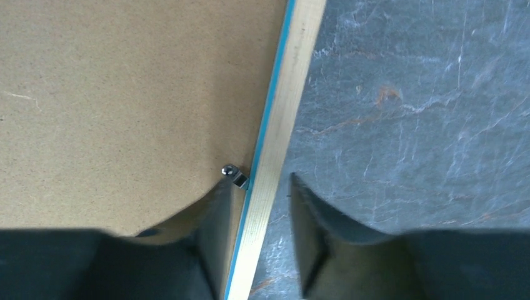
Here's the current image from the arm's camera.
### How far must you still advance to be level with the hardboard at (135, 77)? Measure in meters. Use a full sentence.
Moving straight along its axis, the tool tip reaches the level of the hardboard at (135, 77) after 0.021 meters.

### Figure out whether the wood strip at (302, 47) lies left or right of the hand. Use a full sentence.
The wood strip at (302, 47) is positioned to the gripper's right.

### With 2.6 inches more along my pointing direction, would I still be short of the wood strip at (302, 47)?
nope

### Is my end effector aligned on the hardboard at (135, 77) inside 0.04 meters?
nope

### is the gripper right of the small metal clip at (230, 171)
yep

